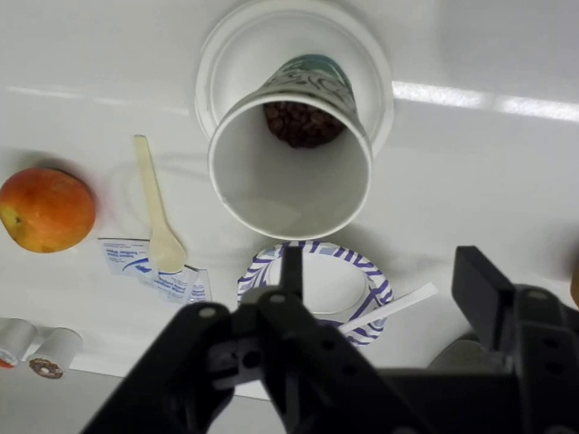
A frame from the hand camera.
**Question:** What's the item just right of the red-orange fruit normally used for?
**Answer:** It's a spoon, normally used for stirring or scooping food.

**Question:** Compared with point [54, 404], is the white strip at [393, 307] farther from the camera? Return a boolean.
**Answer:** False

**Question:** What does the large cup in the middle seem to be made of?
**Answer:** It looks like it's made of paper.

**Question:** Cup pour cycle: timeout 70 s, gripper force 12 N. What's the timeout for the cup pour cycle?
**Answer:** 70 s

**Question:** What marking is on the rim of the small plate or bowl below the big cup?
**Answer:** It has blue-purple stripes on a white background.

